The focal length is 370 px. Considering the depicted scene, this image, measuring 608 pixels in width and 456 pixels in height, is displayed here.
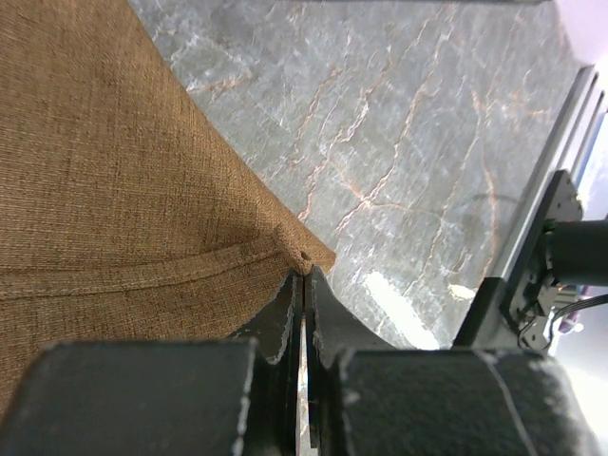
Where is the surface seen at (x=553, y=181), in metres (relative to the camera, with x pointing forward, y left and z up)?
(0.400, -0.265, 0.052)

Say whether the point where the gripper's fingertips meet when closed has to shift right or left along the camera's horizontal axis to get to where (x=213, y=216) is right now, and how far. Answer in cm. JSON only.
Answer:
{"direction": "left", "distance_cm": 3.9}

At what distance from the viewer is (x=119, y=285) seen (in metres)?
0.144

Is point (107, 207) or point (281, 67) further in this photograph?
point (281, 67)

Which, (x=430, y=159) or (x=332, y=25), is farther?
(x=430, y=159)

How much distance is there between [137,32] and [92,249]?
3.58 inches

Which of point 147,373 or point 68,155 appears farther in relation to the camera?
point 68,155

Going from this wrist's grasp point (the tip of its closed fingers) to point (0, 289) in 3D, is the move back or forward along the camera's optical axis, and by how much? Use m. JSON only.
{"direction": "back", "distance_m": 0.024}

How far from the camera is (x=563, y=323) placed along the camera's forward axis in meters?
0.405

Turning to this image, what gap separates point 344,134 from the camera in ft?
0.755

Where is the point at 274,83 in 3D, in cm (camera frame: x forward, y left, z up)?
(20.2, 1.9, 8.0)

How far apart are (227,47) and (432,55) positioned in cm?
17.7

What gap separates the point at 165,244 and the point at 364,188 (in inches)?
5.16

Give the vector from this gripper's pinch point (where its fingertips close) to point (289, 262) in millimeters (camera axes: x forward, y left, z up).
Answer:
(20, 7, 4)

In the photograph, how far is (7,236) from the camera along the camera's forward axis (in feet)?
0.423

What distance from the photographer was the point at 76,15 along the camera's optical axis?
14.0 centimetres

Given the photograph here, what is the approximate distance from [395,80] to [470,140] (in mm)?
98

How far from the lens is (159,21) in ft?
0.547

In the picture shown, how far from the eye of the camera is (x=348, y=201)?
0.752 feet

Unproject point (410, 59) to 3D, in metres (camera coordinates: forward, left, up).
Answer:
(0.272, -0.075, 0.125)

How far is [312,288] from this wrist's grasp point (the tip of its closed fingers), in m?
0.032

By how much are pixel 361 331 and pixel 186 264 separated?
0.314ft

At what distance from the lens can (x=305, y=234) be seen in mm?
189

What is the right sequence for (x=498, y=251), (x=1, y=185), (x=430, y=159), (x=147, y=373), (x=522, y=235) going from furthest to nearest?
(x=522, y=235) → (x=498, y=251) → (x=430, y=159) → (x=1, y=185) → (x=147, y=373)

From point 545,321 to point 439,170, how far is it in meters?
0.204

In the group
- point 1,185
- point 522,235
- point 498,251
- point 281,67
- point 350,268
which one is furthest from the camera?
point 522,235

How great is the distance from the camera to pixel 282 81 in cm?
20.5
